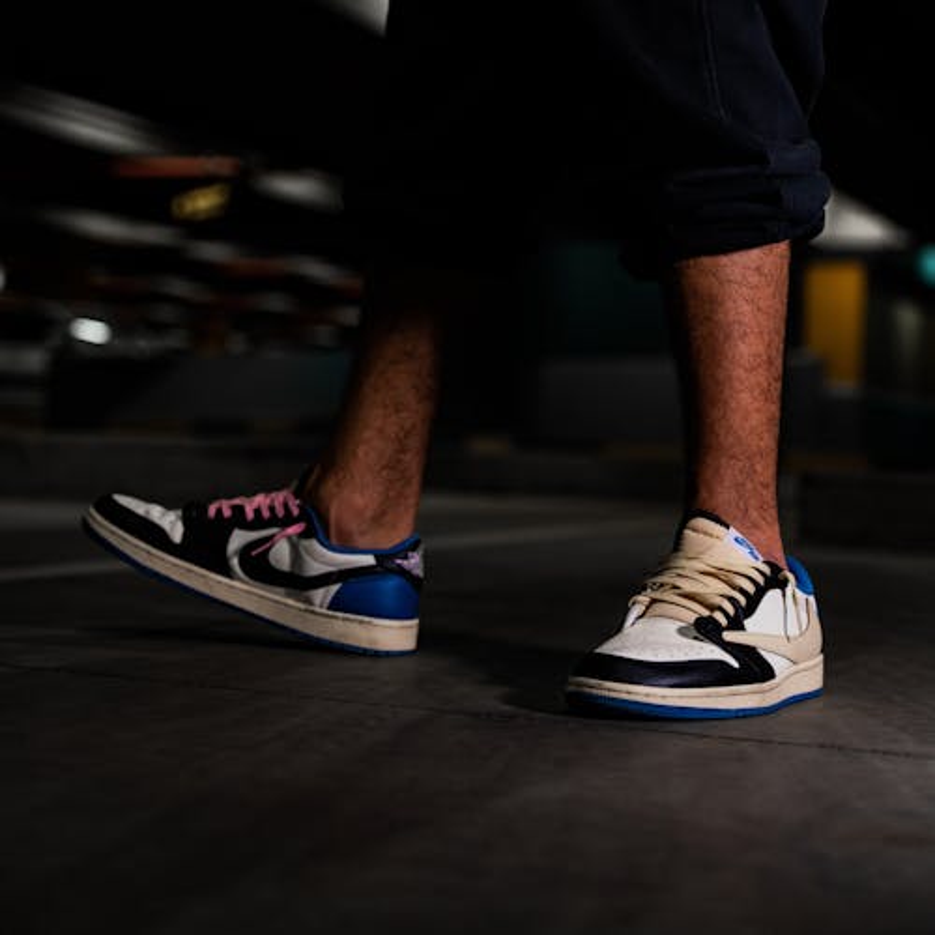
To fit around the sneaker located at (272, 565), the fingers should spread eleven centimetres.
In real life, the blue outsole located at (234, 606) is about thirty centimetres long.
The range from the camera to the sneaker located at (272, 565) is one hundred eighty centimetres.
